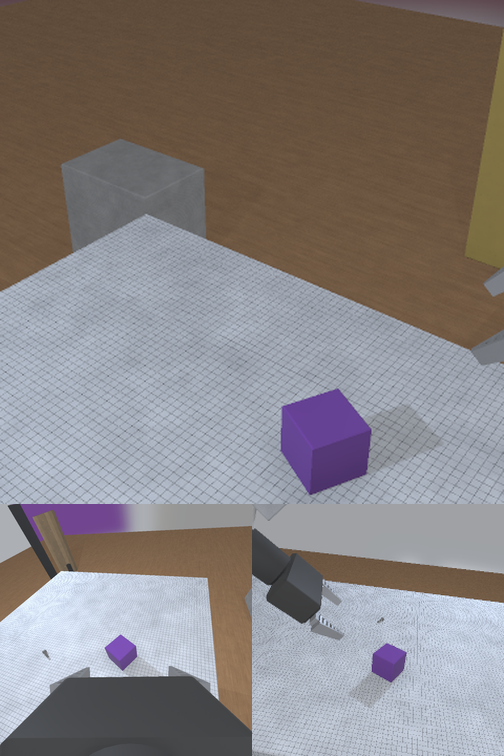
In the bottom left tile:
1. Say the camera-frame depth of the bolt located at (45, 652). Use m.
Approx. 0.385 m.
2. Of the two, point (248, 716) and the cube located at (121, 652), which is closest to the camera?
The cube located at (121, 652).
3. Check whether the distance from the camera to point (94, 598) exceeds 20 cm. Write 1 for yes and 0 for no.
1
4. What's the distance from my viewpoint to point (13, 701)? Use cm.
Approx. 31.5 cm.
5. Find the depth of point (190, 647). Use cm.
Approx. 35.0 cm.
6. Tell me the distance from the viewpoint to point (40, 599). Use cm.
Approx. 58.8 cm.
